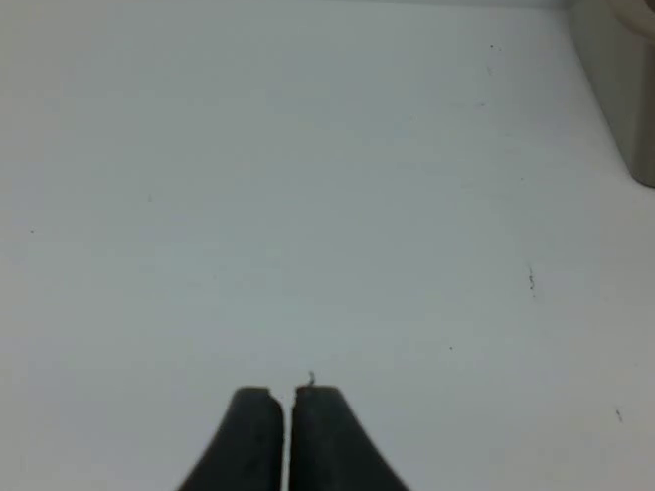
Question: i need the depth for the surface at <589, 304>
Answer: It's about 36.6 centimeters away.

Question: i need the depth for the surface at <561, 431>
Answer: It's about 31.4 centimeters away.

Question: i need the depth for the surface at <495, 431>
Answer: It's about 31.0 centimeters away.

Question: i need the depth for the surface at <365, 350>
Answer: It's about 33.2 centimeters away.

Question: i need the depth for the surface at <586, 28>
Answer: It's about 49.5 centimeters away.

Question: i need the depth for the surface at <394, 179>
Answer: It's about 42.0 centimeters away.

